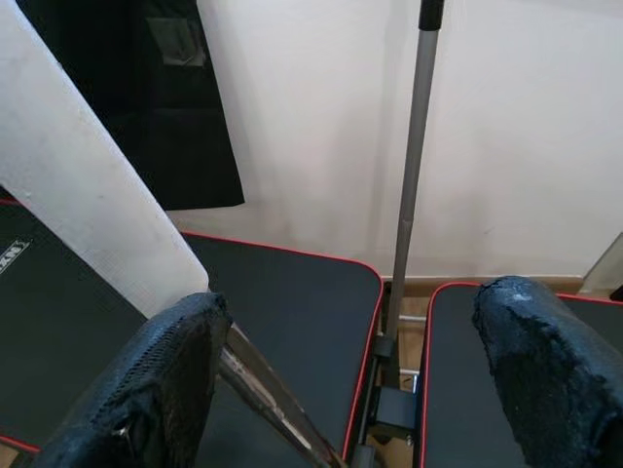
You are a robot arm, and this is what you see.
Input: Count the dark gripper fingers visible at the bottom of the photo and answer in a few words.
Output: Two fingers
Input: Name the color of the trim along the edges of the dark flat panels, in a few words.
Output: Red trim
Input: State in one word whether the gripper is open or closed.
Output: Open
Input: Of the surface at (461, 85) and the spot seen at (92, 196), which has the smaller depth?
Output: the spot seen at (92, 196)
